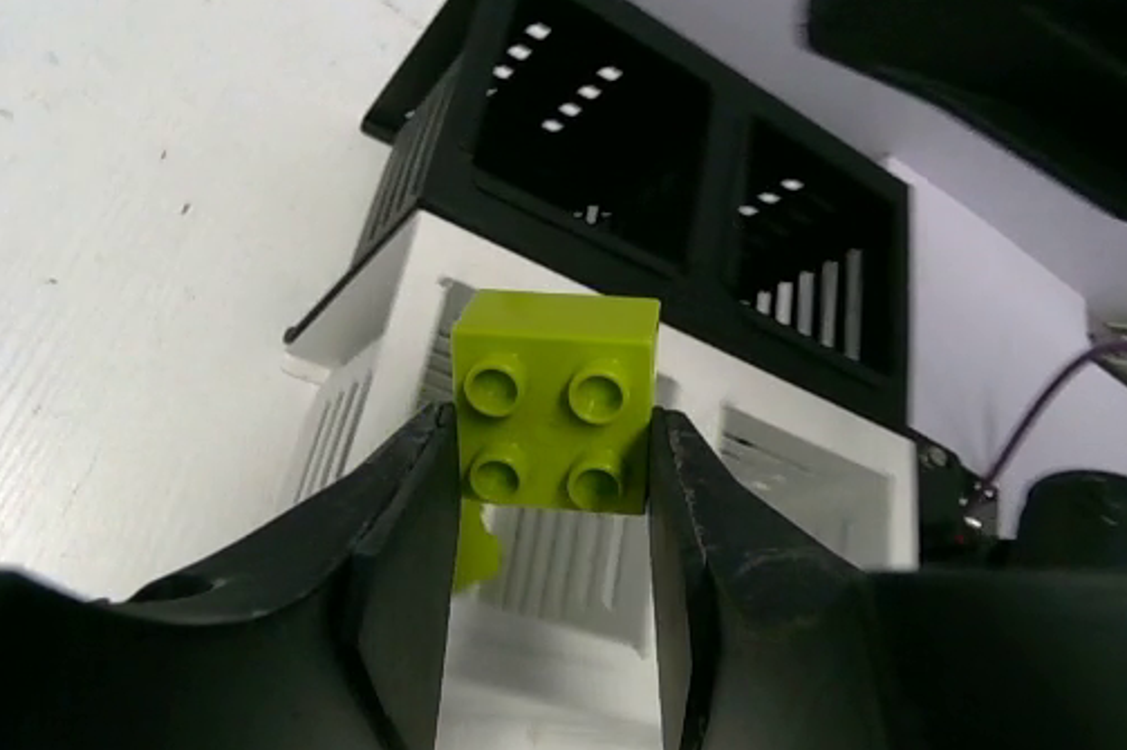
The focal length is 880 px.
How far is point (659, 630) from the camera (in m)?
0.12
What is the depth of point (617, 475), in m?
0.14
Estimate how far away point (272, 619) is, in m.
0.06
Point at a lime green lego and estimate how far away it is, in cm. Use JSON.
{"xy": [552, 370], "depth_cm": 13.5}
